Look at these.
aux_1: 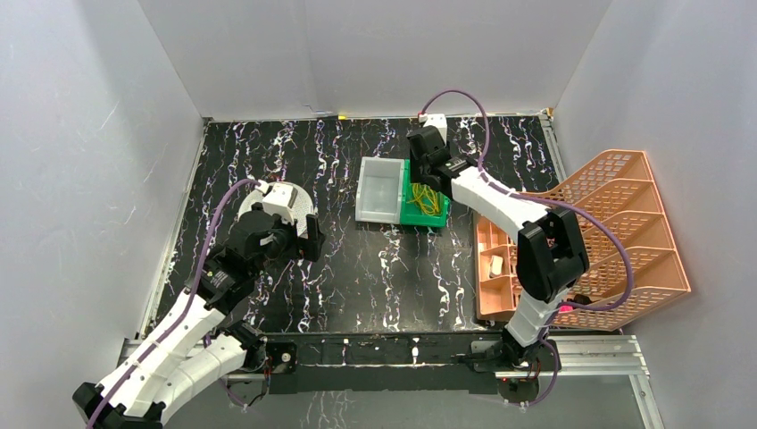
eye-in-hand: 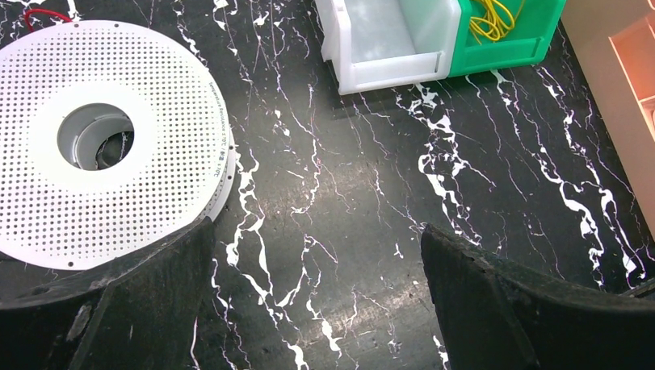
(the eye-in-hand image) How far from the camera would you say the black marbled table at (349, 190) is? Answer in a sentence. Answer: Relative to the camera, the black marbled table at (349, 190) sits at a depth of 35.3 cm.
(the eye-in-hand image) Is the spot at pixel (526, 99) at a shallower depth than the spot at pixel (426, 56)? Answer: No
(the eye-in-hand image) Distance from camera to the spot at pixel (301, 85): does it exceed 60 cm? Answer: No
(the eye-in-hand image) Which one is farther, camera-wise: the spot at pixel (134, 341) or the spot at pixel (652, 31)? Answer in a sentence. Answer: Out of the spot at pixel (134, 341) and the spot at pixel (652, 31), the one further from the camera is the spot at pixel (652, 31).
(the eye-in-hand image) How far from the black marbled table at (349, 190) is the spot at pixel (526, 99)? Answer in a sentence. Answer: A string stretched from the spot at pixel (526, 99) to the black marbled table at (349, 190) would measure 24.6 cm.
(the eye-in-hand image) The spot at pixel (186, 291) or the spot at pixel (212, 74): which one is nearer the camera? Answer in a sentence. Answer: Between the spot at pixel (186, 291) and the spot at pixel (212, 74), the one more in the foreground is the spot at pixel (186, 291).
